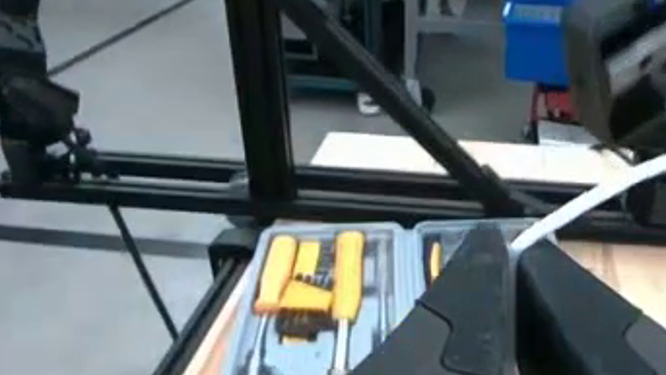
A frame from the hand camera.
* **distance between pixel 338,206 and pixel 241,72 (m):** 0.15
* **pixel 499,67 to pixel 33,24 straight line (m):** 2.35
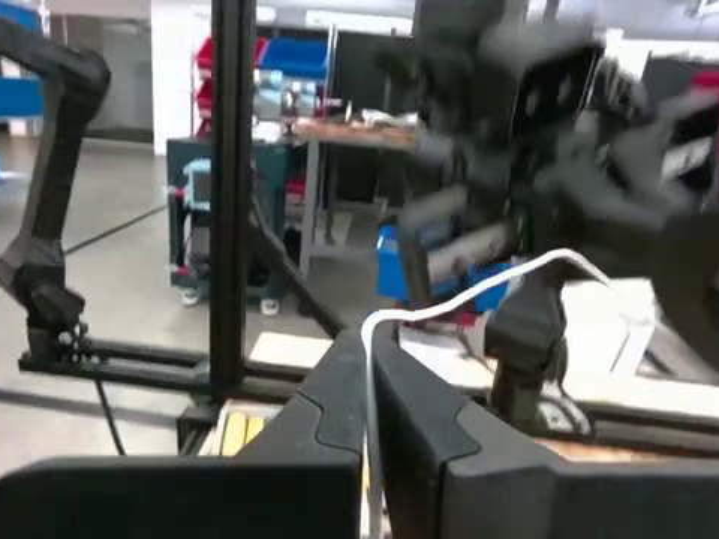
* **distance between pixel 279,163 and pixel 177,256 (m):** 0.77
* **pixel 487,249 to pixel 176,66 straight line (m):** 5.26
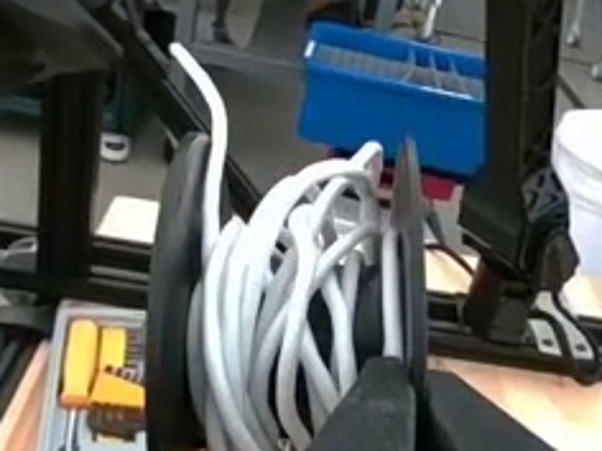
* **distance between pixel 447,29 and pixel 235,408 (m):** 4.18
* **pixel 355,24 to pixel 399,126 straight line (m):** 1.05
